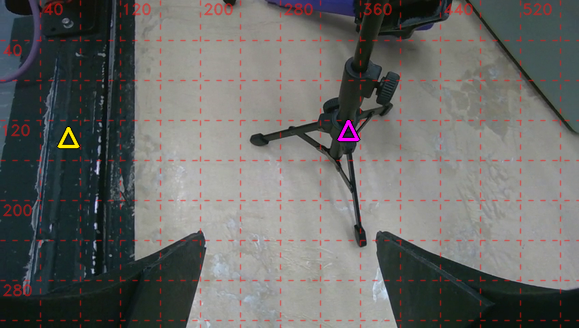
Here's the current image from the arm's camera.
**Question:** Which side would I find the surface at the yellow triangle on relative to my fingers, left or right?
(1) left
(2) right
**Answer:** 1

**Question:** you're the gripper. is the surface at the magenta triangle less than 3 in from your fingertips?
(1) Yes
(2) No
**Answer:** 2

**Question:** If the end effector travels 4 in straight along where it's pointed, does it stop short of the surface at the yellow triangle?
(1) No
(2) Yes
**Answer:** 2

